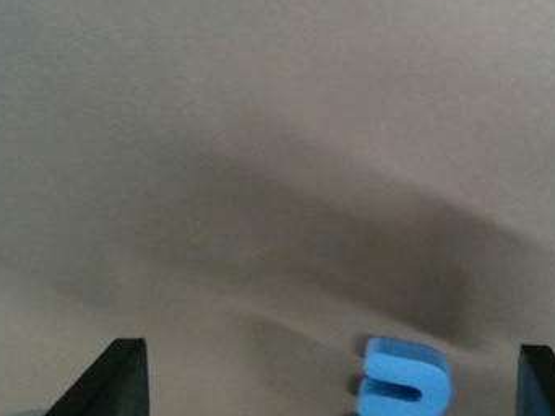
**Question:** Quick one: lateral offset from the jaws to the blue E-like letter near column 401, row 400 in centimeters?
**Answer:** Right by 1.8 centimeters.

